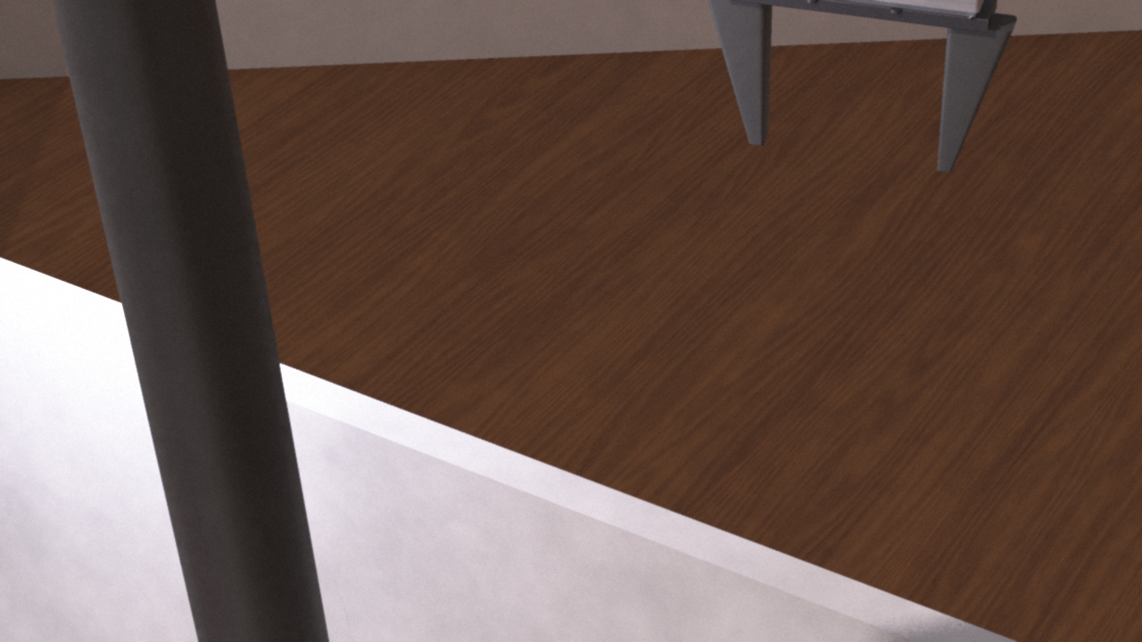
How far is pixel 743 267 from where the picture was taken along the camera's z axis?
3.378 m

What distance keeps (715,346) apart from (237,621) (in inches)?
97.28

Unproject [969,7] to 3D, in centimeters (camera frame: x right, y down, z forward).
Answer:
(15.6, -12.3, 98.7)

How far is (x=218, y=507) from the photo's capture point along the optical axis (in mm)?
729

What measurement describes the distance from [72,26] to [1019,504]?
2435 mm

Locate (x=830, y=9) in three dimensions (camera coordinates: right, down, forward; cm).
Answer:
(10.4, -12.5, 101.0)

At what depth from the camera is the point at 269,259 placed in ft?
10.998

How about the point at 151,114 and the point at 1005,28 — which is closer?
the point at 151,114

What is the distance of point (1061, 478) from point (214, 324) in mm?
2420

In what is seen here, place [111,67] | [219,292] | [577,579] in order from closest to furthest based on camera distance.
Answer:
[111,67] → [219,292] → [577,579]

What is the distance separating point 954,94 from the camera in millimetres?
1019

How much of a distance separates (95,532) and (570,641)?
0.816ft

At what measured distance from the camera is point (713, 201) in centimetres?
352.5

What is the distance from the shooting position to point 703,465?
2997 millimetres

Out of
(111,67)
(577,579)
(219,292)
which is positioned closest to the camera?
(111,67)

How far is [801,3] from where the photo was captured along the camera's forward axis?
3.321 ft

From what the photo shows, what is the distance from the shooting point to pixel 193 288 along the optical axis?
26.60 inches

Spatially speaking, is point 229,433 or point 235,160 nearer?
point 235,160

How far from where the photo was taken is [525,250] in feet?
11.143

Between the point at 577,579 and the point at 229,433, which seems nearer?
the point at 229,433

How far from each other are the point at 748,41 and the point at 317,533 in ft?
0.889

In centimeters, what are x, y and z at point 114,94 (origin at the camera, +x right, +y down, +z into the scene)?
(-11.5, -5.7, 63.4)

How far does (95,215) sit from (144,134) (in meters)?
2.844
